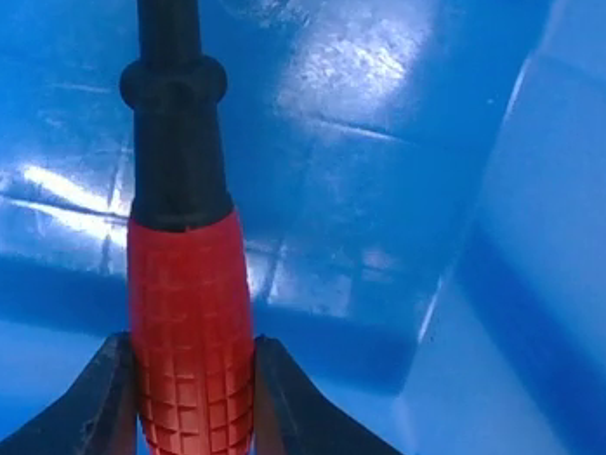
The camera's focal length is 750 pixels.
Input: How far away from the viewer does point (x=13, y=266) sit? [centimeters]
Output: roughly 17.6 cm
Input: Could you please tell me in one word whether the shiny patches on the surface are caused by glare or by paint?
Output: Glare
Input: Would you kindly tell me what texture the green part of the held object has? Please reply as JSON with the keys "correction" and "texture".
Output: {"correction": "That part of the held object is red, not green.", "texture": "a grid of raised bumps"}
Input: distance camera the spot @ (x=190, y=341)
[centimeters]
Output: roughly 12.4 cm
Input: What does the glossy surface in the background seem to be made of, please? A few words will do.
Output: Smooth, shiny plastic
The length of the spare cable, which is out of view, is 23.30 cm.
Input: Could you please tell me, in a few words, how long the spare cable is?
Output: 23.30 cm
